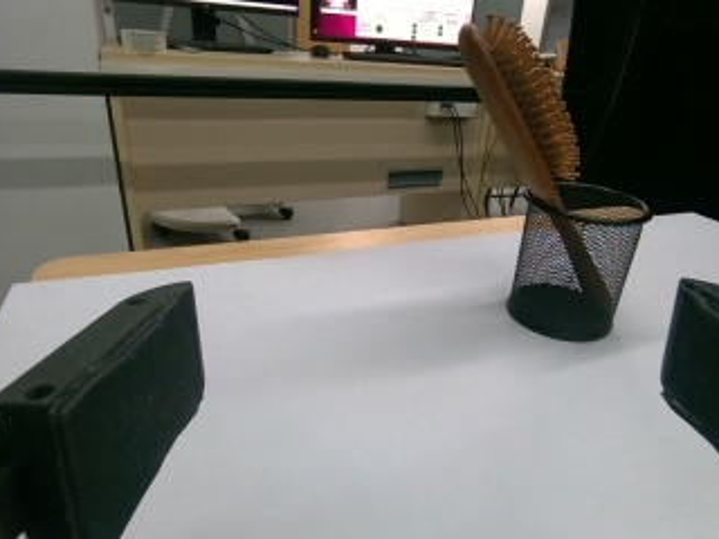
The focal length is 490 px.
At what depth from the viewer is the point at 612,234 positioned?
315 mm

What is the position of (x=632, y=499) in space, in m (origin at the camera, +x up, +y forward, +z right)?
(-0.110, 0.226, 0.131)

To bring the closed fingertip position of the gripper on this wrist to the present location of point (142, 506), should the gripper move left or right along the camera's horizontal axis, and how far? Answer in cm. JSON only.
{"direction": "left", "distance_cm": 10.8}

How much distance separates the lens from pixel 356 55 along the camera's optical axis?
5.458 ft

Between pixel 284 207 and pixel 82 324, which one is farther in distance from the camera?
pixel 284 207

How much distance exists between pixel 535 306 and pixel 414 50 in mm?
1650

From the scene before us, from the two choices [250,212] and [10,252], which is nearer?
[10,252]

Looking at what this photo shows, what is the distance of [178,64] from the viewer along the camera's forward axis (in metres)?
1.235

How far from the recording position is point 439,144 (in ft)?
5.399

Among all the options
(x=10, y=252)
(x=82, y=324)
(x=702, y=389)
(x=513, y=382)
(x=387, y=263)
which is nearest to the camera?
(x=702, y=389)

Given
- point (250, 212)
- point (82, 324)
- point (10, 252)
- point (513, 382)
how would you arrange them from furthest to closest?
point (250, 212), point (10, 252), point (82, 324), point (513, 382)

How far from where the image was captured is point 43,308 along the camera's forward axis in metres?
0.352

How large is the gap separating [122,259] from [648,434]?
471 millimetres

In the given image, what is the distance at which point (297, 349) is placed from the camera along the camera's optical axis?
32.5 cm

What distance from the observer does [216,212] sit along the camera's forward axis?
202.6 centimetres

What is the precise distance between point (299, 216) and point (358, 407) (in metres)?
2.068

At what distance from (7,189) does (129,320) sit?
1.426 meters

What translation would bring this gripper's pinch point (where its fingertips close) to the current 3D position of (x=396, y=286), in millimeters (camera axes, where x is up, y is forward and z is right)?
(-8, 307, 17)

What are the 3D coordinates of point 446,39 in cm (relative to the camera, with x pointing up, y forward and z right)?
(85.8, 178.9, 32.3)

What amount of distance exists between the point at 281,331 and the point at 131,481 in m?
0.277

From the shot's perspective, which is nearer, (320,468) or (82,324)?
(320,468)

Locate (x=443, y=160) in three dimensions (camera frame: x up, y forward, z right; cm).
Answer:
(37.9, 168.3, 29.5)

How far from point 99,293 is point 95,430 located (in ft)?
1.171

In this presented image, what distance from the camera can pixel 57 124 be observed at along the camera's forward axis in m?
1.204

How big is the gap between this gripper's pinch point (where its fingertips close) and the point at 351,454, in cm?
15.9

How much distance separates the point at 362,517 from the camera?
0.212 metres

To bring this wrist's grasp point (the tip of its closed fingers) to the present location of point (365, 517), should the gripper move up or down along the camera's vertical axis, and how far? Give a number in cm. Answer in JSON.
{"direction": "down", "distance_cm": 10.2}
